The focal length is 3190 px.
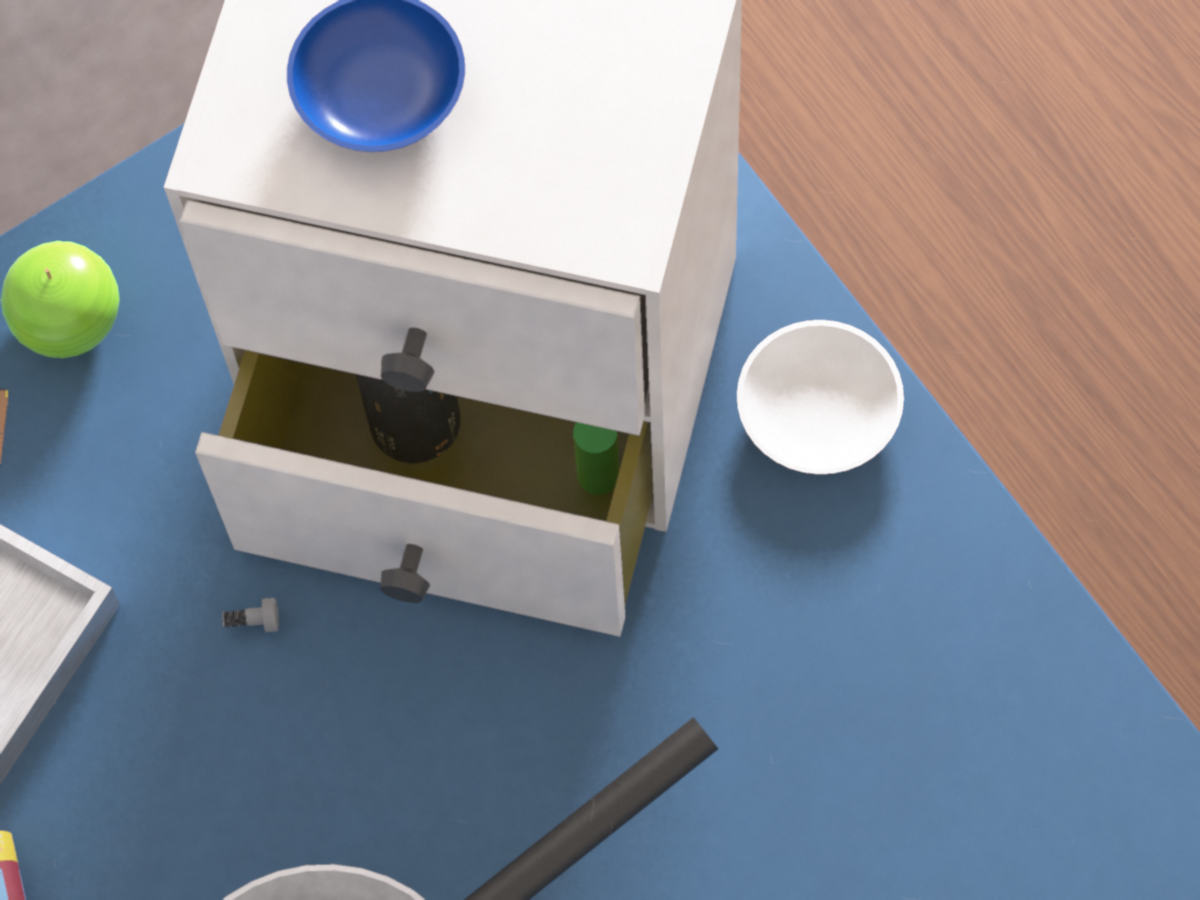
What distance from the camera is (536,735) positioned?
1.791 m

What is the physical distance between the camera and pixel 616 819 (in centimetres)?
165.9

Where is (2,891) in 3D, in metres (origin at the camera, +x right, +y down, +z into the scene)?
(-0.326, 0.241, 1.741)

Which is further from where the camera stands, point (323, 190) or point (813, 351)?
point (813, 351)

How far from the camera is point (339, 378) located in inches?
73.40

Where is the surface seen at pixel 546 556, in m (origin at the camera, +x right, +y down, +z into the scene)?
(-0.029, 0.057, 1.704)

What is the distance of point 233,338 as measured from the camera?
5.527ft

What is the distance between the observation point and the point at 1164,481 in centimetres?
263.2

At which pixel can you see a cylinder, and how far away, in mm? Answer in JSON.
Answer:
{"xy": [596, 458], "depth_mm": 1779}

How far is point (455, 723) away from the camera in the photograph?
1.795 m

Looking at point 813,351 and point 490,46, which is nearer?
point 490,46

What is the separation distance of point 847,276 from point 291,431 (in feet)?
3.118

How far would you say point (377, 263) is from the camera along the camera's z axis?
60.79 inches

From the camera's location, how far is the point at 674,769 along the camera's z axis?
1.659 m

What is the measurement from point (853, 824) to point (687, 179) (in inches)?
16.42

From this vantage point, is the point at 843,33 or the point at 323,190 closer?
the point at 323,190

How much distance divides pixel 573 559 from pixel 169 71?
0.823 meters

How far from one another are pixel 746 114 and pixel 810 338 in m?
0.938
